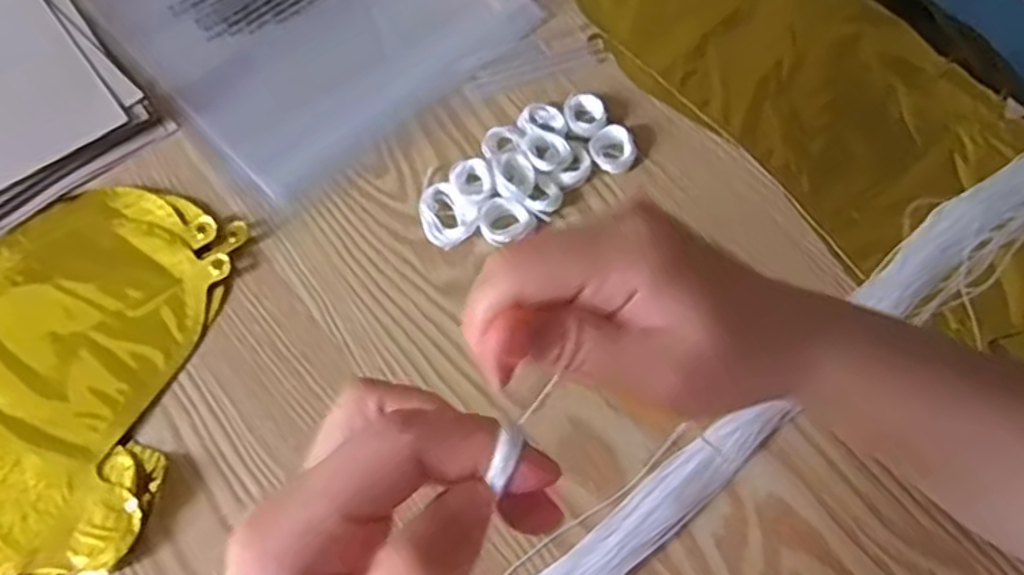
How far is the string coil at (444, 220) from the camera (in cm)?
44.0
